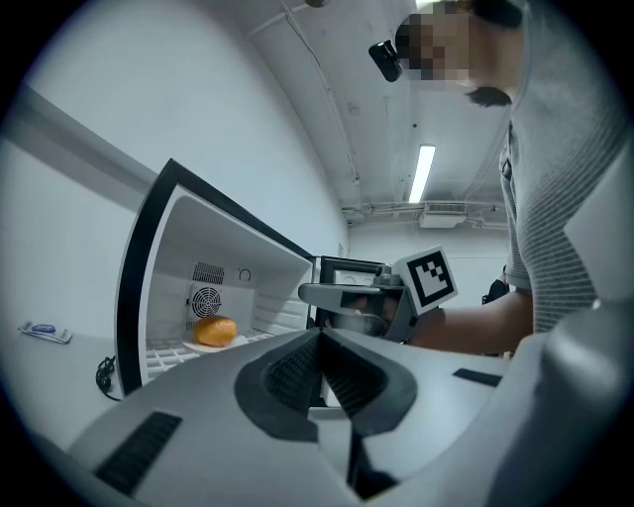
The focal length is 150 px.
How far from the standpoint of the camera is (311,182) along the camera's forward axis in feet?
7.40

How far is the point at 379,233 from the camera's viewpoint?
192.99 inches

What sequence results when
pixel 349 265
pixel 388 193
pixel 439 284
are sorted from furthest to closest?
pixel 388 193
pixel 349 265
pixel 439 284

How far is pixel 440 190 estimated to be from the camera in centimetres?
318.9

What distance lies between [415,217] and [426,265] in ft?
18.02

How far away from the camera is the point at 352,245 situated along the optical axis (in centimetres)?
518.4

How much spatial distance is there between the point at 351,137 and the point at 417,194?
7.167 feet

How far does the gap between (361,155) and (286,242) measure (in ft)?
10.91

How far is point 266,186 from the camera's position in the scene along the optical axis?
1.24m

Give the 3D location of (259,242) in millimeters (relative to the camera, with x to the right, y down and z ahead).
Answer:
(-110, -20, 271)

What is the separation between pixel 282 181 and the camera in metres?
1.47

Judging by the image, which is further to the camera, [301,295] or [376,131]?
[376,131]

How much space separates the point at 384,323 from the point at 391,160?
11.997ft

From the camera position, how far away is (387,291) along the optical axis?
15.7cm

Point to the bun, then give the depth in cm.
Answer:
(215, 331), 24.7 cm

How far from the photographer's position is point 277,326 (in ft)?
1.42

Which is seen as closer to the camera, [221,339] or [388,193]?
[221,339]

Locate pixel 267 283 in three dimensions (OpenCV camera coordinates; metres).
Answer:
(-0.169, 0.107, 0.492)
